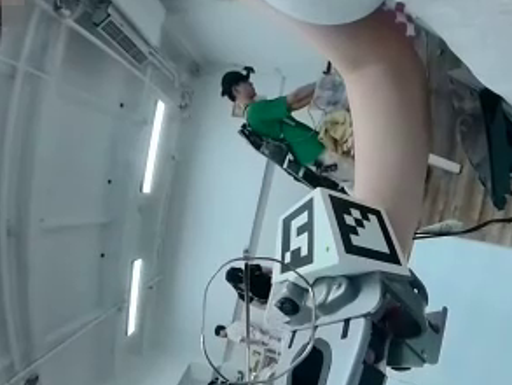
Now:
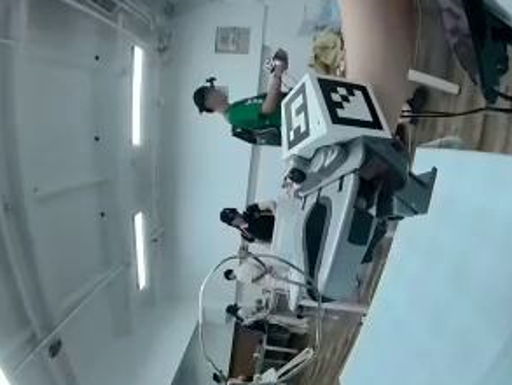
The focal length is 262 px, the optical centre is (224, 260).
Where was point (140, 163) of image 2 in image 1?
[147, 211]
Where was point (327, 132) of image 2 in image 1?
moved
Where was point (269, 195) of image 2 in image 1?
[269, 257]
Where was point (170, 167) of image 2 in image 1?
[175, 218]
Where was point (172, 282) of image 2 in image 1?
[161, 333]
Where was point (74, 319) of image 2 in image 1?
[56, 356]
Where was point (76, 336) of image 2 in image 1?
[54, 374]
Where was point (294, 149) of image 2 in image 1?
moved
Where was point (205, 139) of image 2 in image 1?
[212, 199]
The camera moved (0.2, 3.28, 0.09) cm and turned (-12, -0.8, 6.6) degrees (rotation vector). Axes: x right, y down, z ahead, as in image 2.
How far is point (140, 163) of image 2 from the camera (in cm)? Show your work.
In image 1: (147, 211)
Lens distortion: too large to triangulate
Depth by eye ~ 429.0 cm
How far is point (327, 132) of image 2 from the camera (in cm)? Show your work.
In image 1: it moved, so can't triangulate
Depth by eye ~ 18.0 cm
